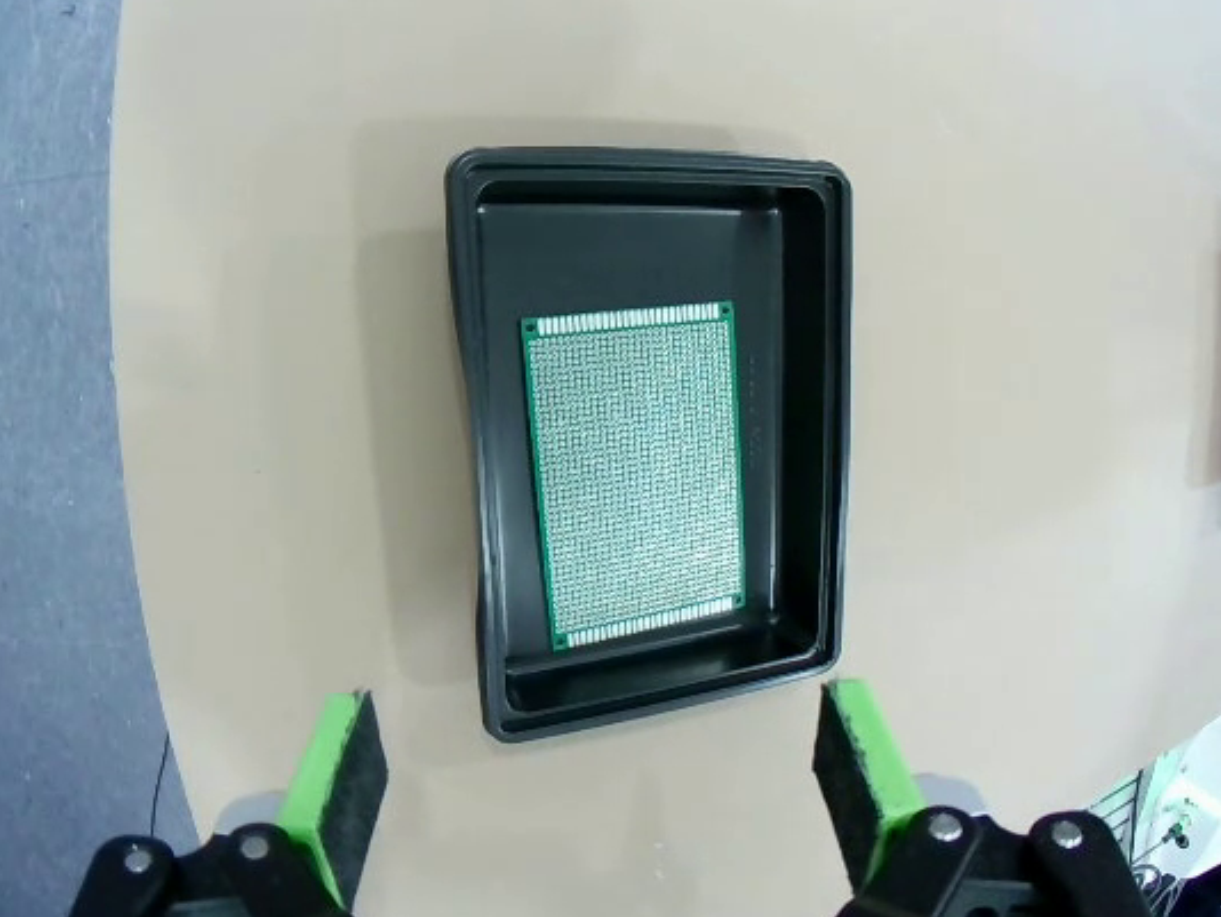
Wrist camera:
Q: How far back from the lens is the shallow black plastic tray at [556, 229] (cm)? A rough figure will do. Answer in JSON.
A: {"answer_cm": 27}
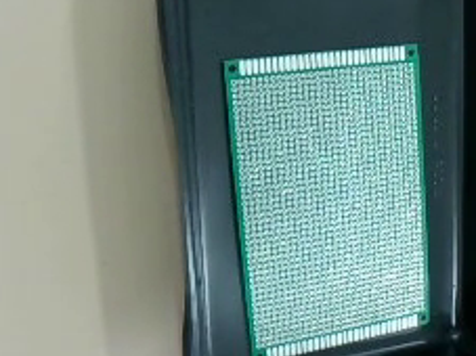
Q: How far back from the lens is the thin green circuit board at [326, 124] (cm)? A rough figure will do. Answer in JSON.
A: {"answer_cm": 29}
